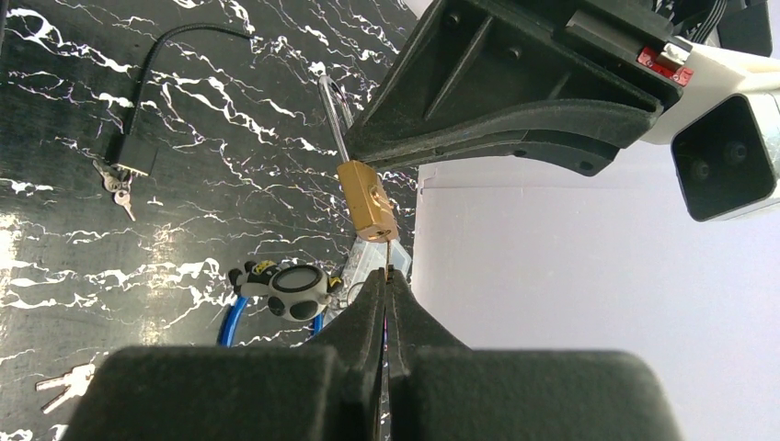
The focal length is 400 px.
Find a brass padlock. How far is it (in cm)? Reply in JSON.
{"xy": [369, 206], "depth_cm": 13.8}
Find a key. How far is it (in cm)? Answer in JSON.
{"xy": [122, 195], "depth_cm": 38.7}
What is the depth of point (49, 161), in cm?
33.9
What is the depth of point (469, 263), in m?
0.848
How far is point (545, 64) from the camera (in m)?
0.156
